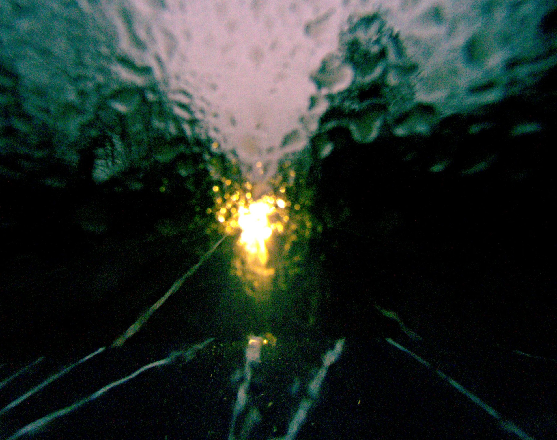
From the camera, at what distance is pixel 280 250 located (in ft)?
29.8

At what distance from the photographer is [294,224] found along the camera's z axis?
64.7 ft

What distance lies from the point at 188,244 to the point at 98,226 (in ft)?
22.5

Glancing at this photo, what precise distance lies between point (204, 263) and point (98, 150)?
36.3 ft

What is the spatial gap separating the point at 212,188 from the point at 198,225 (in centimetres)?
2936

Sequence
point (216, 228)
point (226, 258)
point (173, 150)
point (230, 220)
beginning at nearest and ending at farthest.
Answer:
point (226, 258), point (216, 228), point (230, 220), point (173, 150)

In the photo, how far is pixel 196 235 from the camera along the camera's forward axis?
14137 millimetres

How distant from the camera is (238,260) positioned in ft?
25.6

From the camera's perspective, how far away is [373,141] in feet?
124

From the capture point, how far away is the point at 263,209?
115ft

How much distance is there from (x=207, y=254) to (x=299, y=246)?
3.41 m

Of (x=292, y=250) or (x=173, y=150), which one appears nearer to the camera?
(x=292, y=250)

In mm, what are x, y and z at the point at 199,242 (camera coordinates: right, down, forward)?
(-3670, 1029, 11700)

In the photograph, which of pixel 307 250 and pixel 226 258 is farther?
pixel 307 250

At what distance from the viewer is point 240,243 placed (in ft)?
36.9

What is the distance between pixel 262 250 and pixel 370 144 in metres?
30.6

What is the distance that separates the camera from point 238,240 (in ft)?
39.1

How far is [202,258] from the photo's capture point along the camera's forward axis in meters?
8.15

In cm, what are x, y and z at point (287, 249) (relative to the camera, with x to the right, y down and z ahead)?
(32, 102, 916)

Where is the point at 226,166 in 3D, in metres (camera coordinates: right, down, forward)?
(-15.57, -15.89, 75.19)

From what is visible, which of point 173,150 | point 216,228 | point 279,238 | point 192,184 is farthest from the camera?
point 192,184

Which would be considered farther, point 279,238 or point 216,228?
point 216,228

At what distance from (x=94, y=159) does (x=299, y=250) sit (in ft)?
41.4
